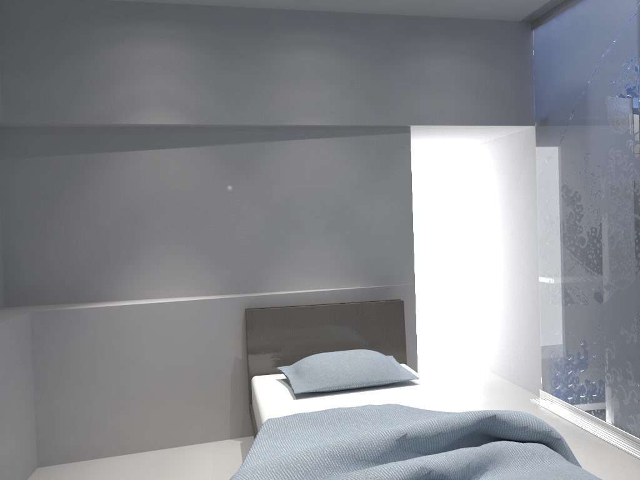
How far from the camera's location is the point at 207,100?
3.52m

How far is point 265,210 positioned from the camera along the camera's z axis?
3.67 meters

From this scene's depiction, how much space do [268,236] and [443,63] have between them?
171cm

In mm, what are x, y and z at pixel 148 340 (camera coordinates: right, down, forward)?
(-1038, 611, 3352)

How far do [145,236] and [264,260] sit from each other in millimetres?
769

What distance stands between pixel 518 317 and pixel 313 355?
6.47 ft

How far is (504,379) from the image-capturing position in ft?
15.1

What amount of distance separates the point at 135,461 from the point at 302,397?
1114 mm

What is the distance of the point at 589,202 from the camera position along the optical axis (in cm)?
345

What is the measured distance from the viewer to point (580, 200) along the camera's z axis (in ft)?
11.6

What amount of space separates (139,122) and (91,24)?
65 cm

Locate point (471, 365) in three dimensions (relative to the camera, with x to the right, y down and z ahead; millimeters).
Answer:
(1387, 1152, 5072)

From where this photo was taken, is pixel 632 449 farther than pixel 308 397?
Yes

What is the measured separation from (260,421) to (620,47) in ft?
9.34

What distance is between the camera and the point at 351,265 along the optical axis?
3791 millimetres

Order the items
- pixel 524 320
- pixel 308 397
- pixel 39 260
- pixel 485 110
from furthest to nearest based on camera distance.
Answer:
1. pixel 524 320
2. pixel 485 110
3. pixel 39 260
4. pixel 308 397

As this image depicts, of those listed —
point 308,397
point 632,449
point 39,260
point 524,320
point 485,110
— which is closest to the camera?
point 308,397

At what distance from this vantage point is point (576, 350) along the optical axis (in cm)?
364

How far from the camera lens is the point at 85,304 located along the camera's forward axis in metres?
3.42

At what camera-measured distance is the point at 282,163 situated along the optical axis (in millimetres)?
3689

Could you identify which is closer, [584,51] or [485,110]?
[584,51]

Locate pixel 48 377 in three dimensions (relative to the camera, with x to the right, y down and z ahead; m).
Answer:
(-1.56, 0.79, 3.19)
